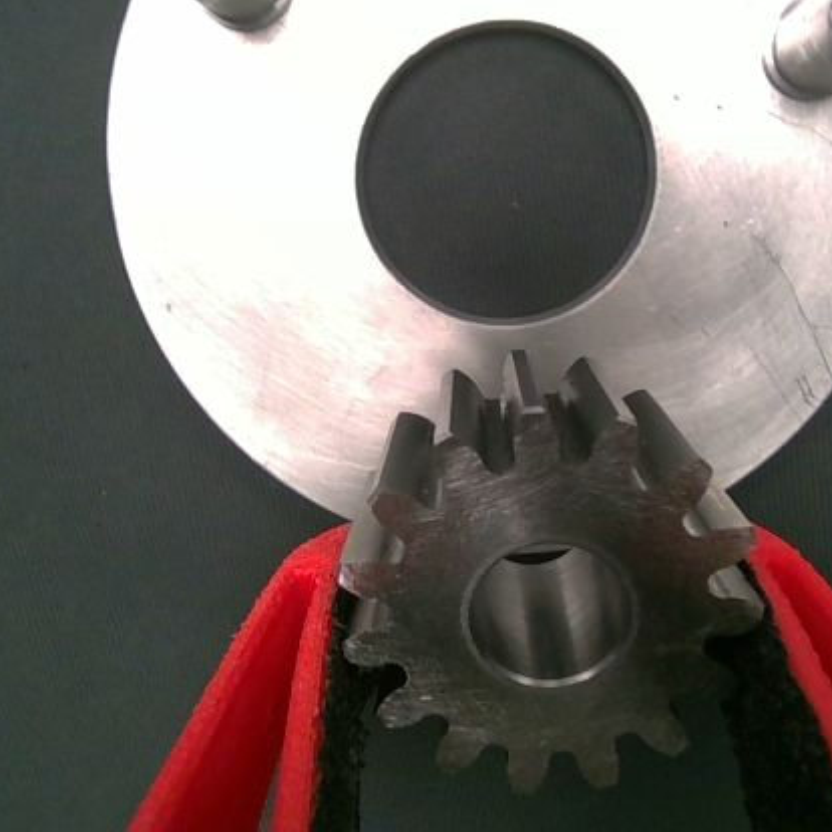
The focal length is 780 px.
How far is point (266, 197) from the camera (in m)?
0.133
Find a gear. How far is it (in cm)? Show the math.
Location: (529, 630)
Edges: (449, 768), (642, 393)
Apparent size = √((642 − 449)² + (768 − 393)²) = 422 px
Actual size ≈ 4.5 cm
Depth = focal length × actual size / apparent size = 780 × 4.5 / 422 = 8.3 cm
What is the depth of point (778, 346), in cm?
13.6
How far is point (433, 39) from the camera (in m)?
0.127
